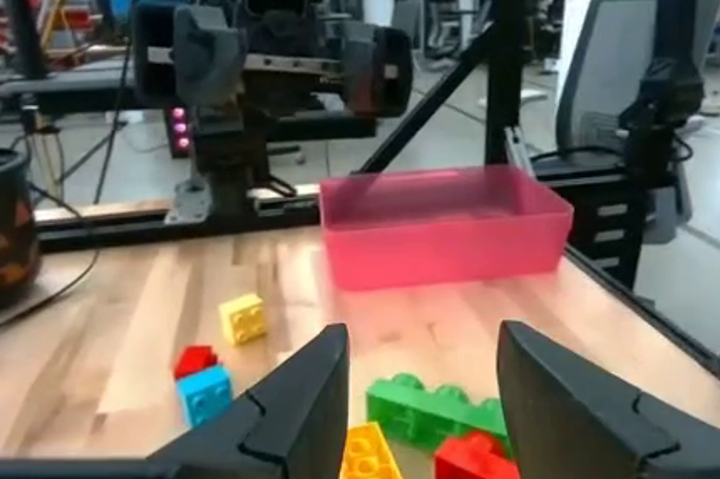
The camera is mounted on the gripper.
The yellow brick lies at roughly forty-five centimetres from the camera.
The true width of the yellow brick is four centimetres.
